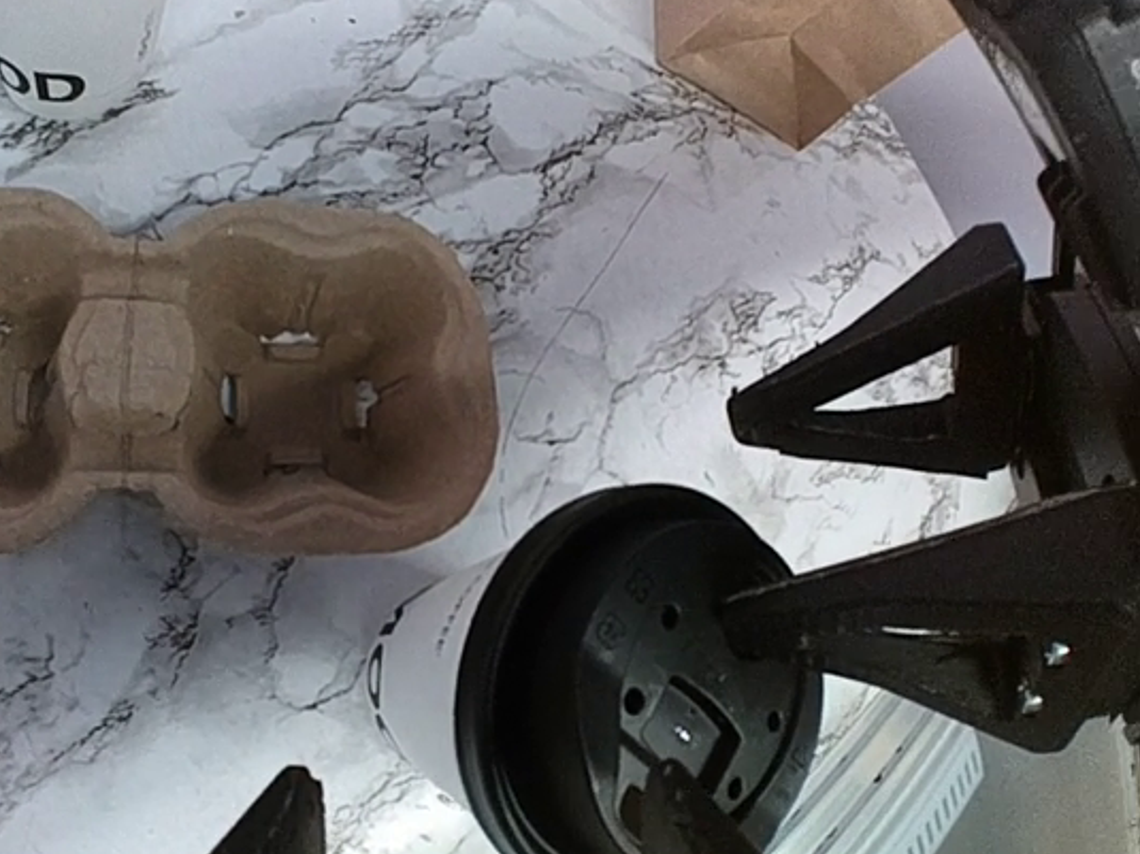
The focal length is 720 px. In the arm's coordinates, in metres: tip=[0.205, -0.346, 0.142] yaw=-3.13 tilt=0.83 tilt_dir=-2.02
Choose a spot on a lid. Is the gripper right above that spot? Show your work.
Lid: at (644, 716)
Going straight down, the gripper lands at: (299, 708)
Gap right in the picture: about 0.036 m
Gap up in the picture: about 0.008 m
Picture right, in the arm's axes = (cos(yaw), sin(yaw)) = (cos(-3.13), sin(-3.13)) = (-1.000, -0.012)
Picture up, in the arm's axes = (-sin(yaw), cos(yaw)) = (0.012, -1.000)
Move = gap right * picture right + gap up * picture up = 0.036 * (-1.000, -0.012) + 0.008 * (0.012, -1.000) = (-0.036, -0.008) m
Goal = tip + move = (0.205, -0.346) + (-0.036, -0.008) = (0.169, -0.354) m
Distance to move = sqrt((-0.036)^2 + (-0.008)^2) = 0.037 m
Lined up (within 0.02 m)? 0.037 >= 0.02, so no
